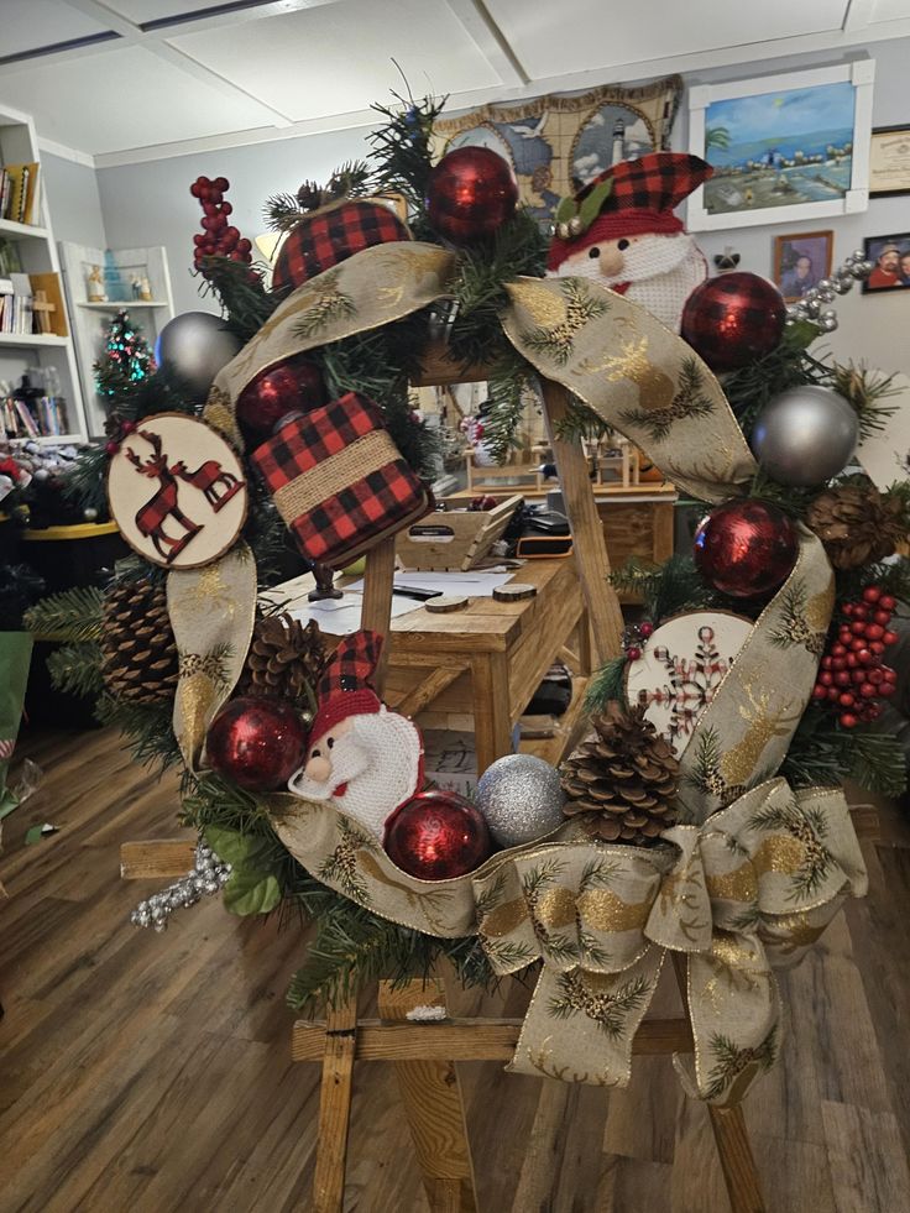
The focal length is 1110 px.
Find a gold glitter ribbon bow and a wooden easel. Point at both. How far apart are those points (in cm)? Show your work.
Gold glitter ribbon bow: pixel (674, 909), depth ≈ 79.2 cm
Wooden easel: pixel (393, 1004), depth ≈ 93.6 cm
Gap in the image plane ≈ 23.9 cm
Depth gap = 93.6 − 79.2 = 14.4 cm
Straight-line distance = √(gap in the image plane² + depth gap²) = √(23.9² + 14.4²) = 27.9 cm
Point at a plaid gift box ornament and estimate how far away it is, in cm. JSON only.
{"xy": [340, 480], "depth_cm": 85.6}
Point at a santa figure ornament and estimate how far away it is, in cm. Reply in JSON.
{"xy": [360, 742], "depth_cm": 84.9}
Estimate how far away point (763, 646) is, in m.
0.826
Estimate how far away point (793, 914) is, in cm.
82.7
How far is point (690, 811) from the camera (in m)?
0.843
